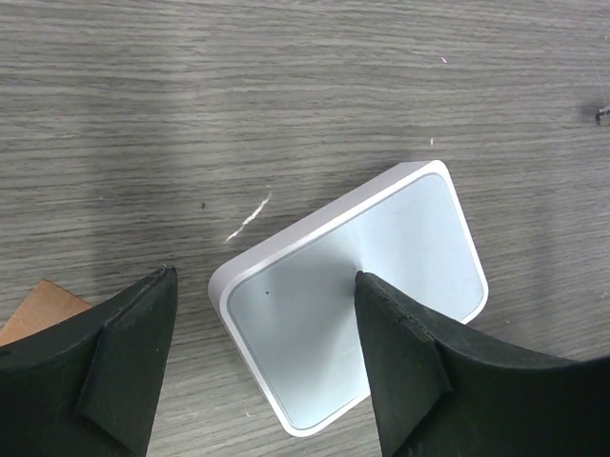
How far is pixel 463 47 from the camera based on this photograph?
19.0 cm

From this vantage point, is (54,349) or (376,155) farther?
(376,155)

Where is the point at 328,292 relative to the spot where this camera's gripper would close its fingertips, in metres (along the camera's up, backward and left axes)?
(-0.004, -0.001, -0.023)

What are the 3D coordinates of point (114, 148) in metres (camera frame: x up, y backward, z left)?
(0.028, -0.136, 0.065)

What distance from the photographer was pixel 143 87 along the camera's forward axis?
0.138 m

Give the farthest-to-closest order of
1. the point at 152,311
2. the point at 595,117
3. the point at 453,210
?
the point at 595,117
the point at 453,210
the point at 152,311

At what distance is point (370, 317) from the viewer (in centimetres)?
12.9

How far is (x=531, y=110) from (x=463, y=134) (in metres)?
0.044

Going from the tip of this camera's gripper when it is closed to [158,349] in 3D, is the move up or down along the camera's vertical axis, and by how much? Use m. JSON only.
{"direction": "down", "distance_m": 0.019}

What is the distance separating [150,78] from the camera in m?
0.139

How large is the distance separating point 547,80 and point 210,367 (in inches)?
8.24

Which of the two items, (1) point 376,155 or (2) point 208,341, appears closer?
(2) point 208,341

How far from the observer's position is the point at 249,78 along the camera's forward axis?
153 millimetres

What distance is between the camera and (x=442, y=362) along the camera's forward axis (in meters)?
0.077

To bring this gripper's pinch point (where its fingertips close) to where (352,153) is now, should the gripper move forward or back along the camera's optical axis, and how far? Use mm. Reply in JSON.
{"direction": "forward", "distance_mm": 25}

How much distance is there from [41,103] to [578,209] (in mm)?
255

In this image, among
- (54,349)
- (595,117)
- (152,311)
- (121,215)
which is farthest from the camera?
(595,117)

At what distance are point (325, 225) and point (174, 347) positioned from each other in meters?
0.073

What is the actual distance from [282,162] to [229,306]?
6.0cm

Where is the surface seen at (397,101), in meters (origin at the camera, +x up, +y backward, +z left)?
(0.054, -0.179, -0.039)

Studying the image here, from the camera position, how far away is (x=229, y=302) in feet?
0.442

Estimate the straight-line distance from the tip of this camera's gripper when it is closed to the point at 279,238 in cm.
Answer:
1.7

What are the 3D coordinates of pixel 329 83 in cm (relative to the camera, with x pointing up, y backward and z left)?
(5.8, -16.6, -0.9)

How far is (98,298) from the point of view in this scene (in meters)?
0.139

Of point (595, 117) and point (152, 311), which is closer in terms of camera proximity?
point (152, 311)

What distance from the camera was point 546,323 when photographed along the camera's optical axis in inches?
9.07

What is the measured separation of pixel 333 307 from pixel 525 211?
0.125 metres
